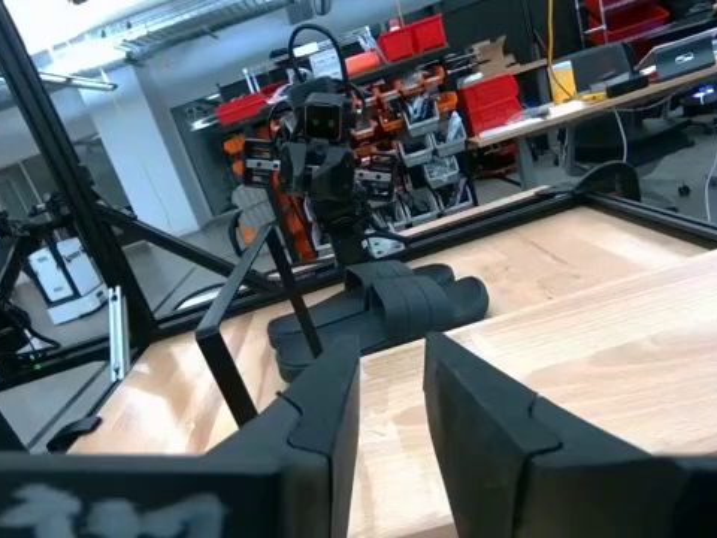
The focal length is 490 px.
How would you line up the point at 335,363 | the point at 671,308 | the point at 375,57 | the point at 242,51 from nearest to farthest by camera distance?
the point at 335,363
the point at 671,308
the point at 375,57
the point at 242,51

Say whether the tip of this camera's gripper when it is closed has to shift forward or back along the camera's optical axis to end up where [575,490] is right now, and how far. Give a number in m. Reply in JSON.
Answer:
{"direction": "back", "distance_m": 0.061}

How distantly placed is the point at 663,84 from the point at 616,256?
92.42 inches

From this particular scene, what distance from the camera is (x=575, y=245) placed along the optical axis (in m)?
0.624

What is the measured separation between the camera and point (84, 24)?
4179 mm

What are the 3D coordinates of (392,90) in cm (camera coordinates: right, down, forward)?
(16.5, -89.5, 242.6)

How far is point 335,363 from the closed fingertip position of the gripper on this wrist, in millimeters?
24

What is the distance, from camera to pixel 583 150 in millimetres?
2768

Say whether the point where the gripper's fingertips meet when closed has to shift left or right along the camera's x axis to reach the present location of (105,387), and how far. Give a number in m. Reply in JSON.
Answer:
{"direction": "left", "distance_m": 0.378}

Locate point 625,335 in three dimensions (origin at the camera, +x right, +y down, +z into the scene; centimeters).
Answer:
(18.4, 4.6, 33.9)

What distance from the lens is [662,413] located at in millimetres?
263

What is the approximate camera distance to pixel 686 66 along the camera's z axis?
2.378 meters

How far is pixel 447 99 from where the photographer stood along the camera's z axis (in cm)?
241.6

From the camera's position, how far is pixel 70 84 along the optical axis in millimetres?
4245

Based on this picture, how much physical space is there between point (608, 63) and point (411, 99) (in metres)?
1.316

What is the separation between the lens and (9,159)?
4.077 meters

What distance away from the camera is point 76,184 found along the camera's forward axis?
703 millimetres

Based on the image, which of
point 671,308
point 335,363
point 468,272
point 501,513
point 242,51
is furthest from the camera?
point 242,51

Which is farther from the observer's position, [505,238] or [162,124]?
[162,124]

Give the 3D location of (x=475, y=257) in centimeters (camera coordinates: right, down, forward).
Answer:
(16.7, -1.6, 69.7)

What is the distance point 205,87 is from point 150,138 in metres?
0.692

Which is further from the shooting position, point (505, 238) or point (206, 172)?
point (206, 172)

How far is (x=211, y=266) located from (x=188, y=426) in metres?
0.347

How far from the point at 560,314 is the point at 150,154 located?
4.646 metres

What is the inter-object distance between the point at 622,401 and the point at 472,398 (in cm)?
25.1

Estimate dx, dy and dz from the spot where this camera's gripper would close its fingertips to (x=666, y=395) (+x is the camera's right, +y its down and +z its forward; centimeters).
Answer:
(16.6, 5.2, 16.4)
